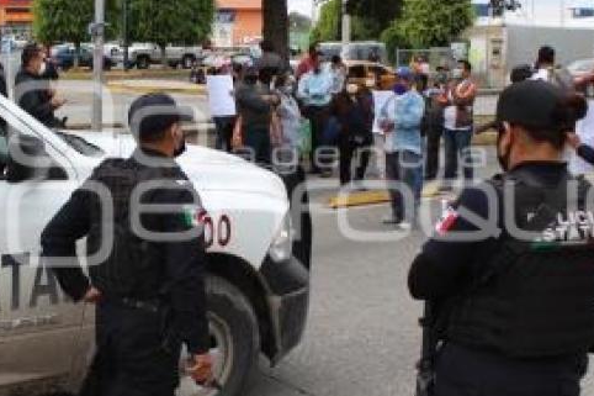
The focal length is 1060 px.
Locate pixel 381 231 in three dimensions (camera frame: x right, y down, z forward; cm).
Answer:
(84, 33, 1064)

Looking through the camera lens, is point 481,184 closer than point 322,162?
Yes

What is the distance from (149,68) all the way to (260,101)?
5067 cm

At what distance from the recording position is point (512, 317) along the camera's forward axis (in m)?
2.89

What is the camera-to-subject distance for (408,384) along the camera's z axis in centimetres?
582

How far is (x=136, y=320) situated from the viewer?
141 inches

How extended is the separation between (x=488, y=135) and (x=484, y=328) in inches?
737

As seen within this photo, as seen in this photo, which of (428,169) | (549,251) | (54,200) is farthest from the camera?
(428,169)

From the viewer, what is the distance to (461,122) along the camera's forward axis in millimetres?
13488

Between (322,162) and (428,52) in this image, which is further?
(428,52)

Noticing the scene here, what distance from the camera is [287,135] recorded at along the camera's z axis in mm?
12668

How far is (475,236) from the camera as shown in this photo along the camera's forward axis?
114 inches

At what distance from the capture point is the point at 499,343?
291 centimetres

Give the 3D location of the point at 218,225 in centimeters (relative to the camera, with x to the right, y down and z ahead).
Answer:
(-34, 12, 466)

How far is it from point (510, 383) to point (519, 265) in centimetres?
33

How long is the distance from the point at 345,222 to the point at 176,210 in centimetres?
766

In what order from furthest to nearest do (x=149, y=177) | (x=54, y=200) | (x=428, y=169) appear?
(x=428, y=169), (x=54, y=200), (x=149, y=177)

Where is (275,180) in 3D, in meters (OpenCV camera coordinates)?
(-0.11, -0.09, 5.33)

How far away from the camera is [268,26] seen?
20572 millimetres

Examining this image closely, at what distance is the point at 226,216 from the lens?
4703 mm

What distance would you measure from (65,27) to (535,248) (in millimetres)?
64461

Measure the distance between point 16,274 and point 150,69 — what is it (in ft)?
189
